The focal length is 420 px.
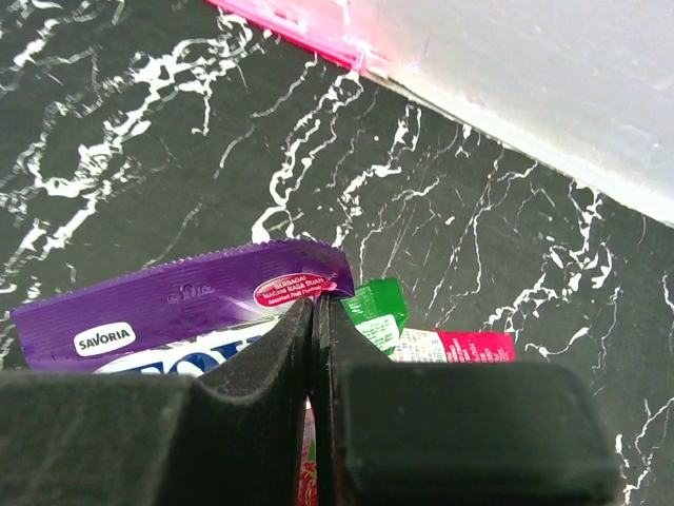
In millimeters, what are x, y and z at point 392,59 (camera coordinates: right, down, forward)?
(46, -166, 346)

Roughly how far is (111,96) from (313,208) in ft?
0.585

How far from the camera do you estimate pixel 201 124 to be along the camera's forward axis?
311mm

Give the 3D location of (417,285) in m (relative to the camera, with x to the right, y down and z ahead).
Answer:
(0.054, 0.019, 0.281)

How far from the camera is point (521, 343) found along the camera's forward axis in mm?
274

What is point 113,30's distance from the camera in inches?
13.23

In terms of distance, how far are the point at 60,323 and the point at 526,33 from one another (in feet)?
1.051

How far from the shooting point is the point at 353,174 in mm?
309

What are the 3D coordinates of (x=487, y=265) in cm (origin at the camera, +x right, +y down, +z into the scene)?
(10.6, 0.6, 29.3)

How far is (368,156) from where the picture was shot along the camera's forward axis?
0.317m

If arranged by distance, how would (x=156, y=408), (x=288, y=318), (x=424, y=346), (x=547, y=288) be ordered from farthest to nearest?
(x=547, y=288) → (x=424, y=346) → (x=288, y=318) → (x=156, y=408)

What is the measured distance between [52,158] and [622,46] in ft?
1.274

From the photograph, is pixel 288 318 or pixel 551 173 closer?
pixel 288 318

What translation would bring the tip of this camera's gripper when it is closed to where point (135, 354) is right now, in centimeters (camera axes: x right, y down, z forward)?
(-6.7, 2.0, 0.4)

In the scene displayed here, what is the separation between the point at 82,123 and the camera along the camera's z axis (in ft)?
0.984

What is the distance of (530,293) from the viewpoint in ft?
0.946

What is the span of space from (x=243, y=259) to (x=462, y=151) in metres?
0.242

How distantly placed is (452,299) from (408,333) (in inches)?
2.19

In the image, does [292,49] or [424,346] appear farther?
[292,49]

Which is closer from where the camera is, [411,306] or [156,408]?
[156,408]

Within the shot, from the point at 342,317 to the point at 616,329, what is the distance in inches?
10.15

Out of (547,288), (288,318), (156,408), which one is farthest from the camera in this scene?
(547,288)

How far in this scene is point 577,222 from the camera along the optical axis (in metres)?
0.315

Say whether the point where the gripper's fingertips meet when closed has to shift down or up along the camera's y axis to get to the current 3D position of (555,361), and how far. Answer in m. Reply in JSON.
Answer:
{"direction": "down", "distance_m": 0.052}

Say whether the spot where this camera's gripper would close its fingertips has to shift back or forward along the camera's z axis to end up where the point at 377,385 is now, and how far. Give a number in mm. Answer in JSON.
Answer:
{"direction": "back", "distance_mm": 109}

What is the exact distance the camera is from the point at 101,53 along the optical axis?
32.6 centimetres

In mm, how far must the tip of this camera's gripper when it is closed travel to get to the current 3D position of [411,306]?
139
